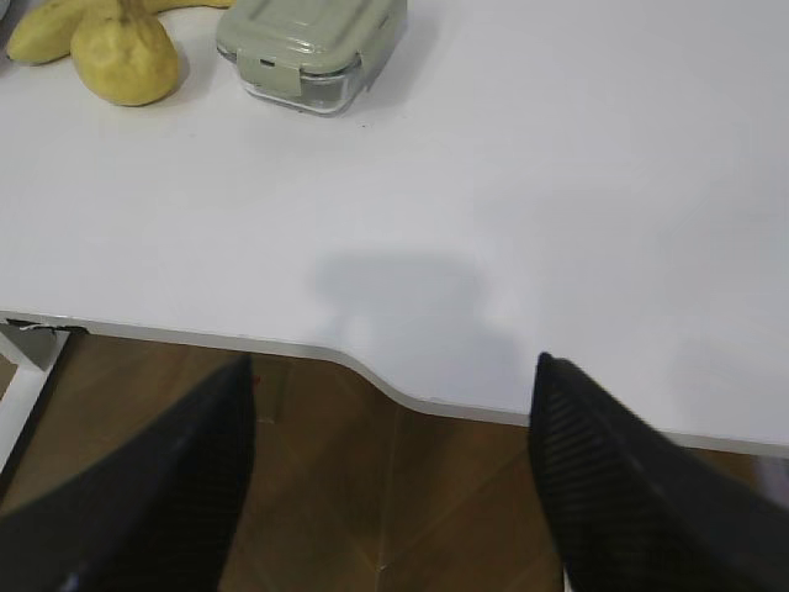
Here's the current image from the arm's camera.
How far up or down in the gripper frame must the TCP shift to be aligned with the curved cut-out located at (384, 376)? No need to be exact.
The TCP, moving up or down in gripper coordinates to center on the curved cut-out located at (384, 376), needs to go 11cm down.

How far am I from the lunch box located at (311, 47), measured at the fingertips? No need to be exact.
Distance from the claw tips to the lunch box located at (311, 47) is estimated at 32cm.

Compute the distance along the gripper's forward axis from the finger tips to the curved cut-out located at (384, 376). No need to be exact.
The forward distance from the fingertips along the gripper's pointing direction to the curved cut-out located at (384, 376) is 18cm.

